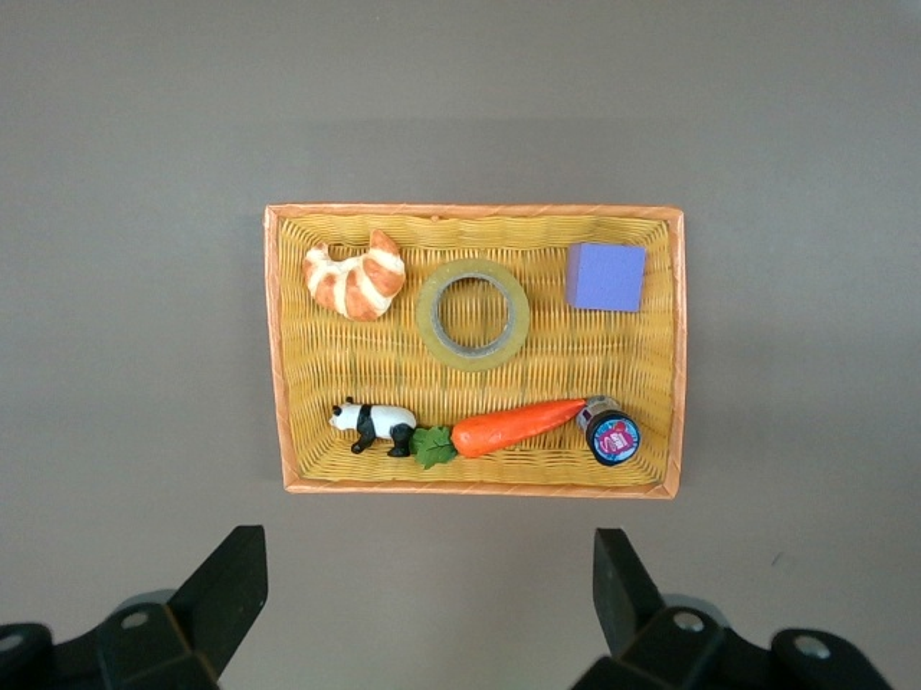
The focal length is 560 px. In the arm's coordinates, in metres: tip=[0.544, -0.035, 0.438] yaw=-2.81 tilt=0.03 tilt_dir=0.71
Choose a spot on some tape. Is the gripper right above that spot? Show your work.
Tape: pixel (465, 358)
Spot straight below the gripper: (465, 369)
Offset right in the picture ≈ 0.001 m
Offset up in the picture ≈ 0.015 m
Picture right, in the arm's axes = (cos(yaw), sin(yaw)) = (cos(-2.81), sin(-2.81)) = (-0.946, -0.326)
Picture up, in the arm's axes = (-sin(yaw), cos(yaw)) = (0.326, -0.946)
Move = offset right · picture right + offset up · picture up = 0.001 · (-0.946, -0.326) + 0.015 · (0.326, -0.946) = (0.004, -0.015) m
New position = tip + move = (0.544, -0.035) + (0.004, -0.015) = (0.548, -0.050) m
Distance to move = √(0.004² + (-0.015)²) = 0.016 m
Lined up (within 0.02 m)? 0.016 < 0.02, so yes
